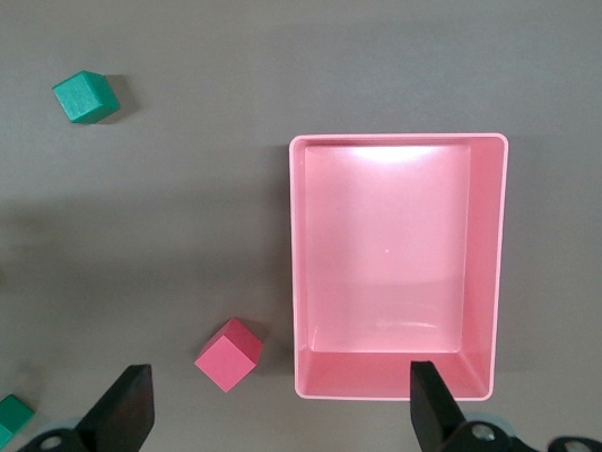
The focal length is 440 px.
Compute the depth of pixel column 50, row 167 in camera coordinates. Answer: It's roughly 615 mm from the lens.
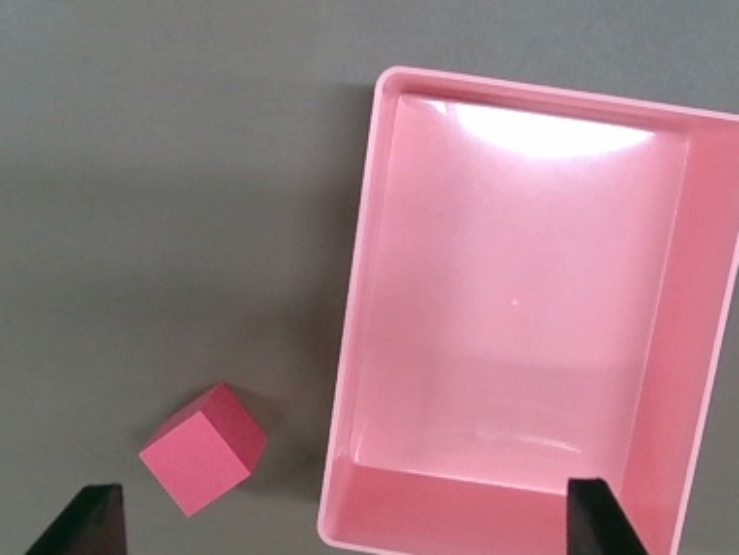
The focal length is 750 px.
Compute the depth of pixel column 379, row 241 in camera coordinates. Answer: It's roughly 570 mm from the lens.
